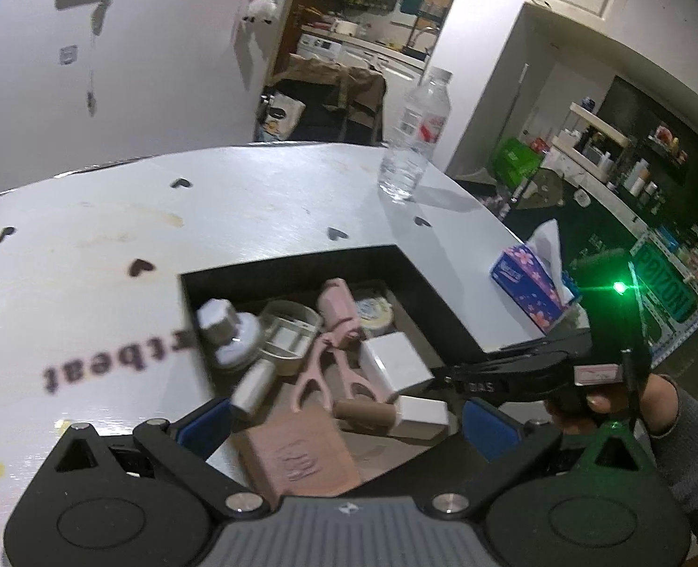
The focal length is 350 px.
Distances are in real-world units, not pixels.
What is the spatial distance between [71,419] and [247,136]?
1152 millimetres

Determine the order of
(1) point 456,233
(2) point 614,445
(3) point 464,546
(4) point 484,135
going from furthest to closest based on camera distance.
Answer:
(4) point 484,135 → (1) point 456,233 → (2) point 614,445 → (3) point 464,546

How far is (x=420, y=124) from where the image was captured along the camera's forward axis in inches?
18.45

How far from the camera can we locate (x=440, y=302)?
0.286m

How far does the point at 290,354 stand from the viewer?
10.09 inches

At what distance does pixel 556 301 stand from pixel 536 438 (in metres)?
0.378

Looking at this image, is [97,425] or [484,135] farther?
[484,135]

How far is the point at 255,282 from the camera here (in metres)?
0.267

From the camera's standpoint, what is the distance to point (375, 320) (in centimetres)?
31.3

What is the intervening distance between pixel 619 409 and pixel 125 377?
13.47 inches

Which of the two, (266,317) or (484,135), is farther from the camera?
(484,135)

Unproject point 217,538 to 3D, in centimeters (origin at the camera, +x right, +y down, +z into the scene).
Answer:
(-2.3, 4.3, 4.5)

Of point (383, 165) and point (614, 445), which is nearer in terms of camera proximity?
point (614, 445)

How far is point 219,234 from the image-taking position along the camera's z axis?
0.369m

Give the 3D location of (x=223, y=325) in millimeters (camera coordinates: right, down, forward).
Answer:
(-86, 28, 229)

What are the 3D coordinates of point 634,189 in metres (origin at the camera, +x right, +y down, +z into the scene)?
(1.192, -0.435, 1.071)

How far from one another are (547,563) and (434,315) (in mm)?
262

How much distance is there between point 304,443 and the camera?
0.684ft

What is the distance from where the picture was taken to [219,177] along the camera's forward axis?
454mm

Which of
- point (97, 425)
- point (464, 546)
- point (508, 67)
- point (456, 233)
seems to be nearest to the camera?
point (464, 546)

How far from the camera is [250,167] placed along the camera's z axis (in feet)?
1.619

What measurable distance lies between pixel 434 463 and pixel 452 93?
1859 millimetres

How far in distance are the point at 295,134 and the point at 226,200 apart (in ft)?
2.637
